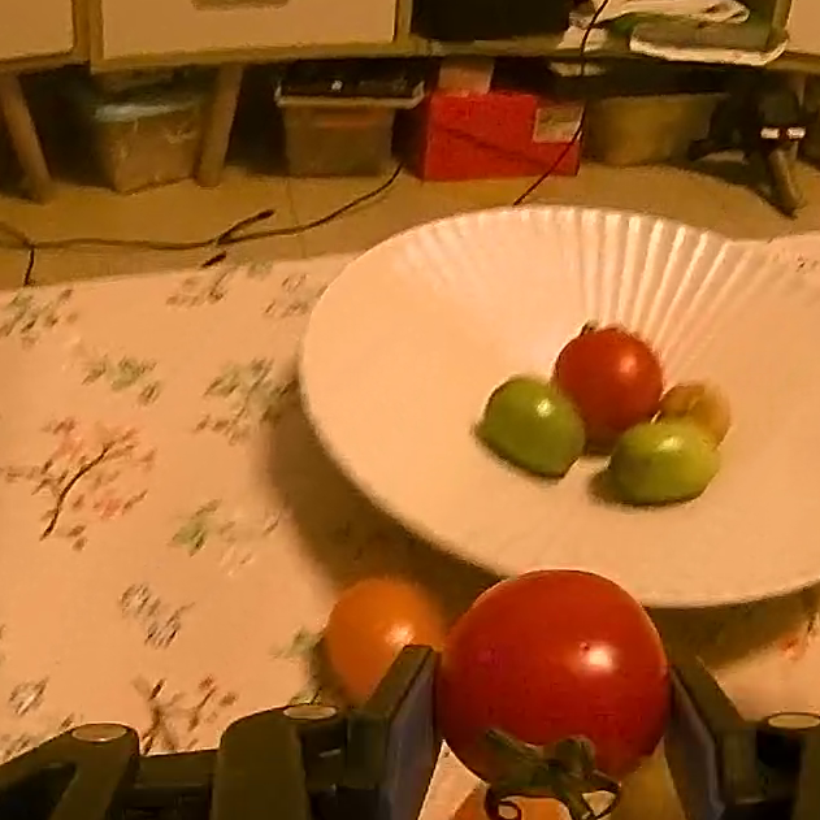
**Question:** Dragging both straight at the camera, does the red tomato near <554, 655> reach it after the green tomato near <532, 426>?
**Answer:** no

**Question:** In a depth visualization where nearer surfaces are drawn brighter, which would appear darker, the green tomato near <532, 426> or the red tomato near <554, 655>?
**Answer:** the green tomato

